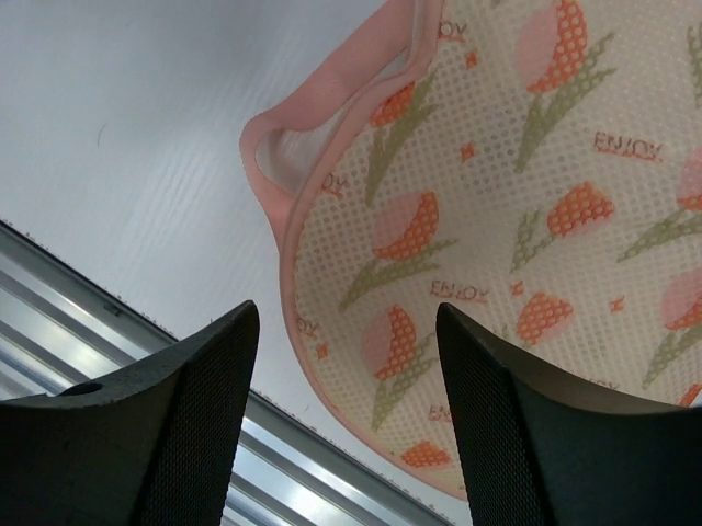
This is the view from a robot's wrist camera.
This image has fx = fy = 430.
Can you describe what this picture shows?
A cream mesh fabric item with pink edging, a pink strap and a printed pattern of red tulips and the word ENJOY lies on a pale, smooth surface. Ridged silver metal runs along the edge of that surface at the lower left. Two black gripper fingers reach in from the bottom of the view.

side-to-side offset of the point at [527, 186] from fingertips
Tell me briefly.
0.064m to the right, more or less.

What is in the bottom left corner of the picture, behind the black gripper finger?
Ridged silver metal, like a grooved rail

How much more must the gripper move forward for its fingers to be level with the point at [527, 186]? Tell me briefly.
0.035m.

